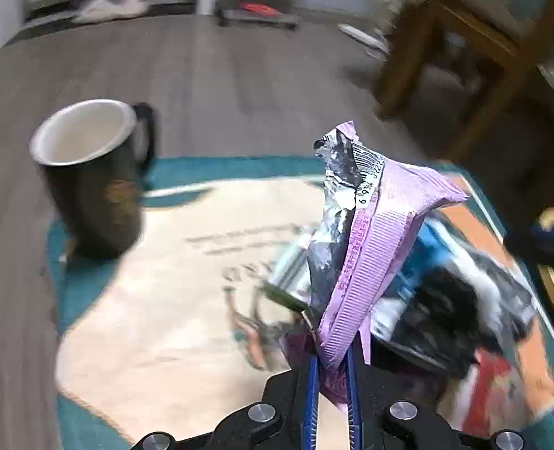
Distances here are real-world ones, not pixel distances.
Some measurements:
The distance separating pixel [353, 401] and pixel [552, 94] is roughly 74 centimeters.
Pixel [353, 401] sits 8 centimeters from the camera.
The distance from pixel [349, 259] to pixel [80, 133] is 24 centimeters.
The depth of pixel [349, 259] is 10 centimeters.
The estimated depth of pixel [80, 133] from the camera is 23 centimeters.
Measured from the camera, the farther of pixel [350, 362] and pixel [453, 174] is pixel [453, 174].
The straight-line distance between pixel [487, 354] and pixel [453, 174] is 29 centimeters.
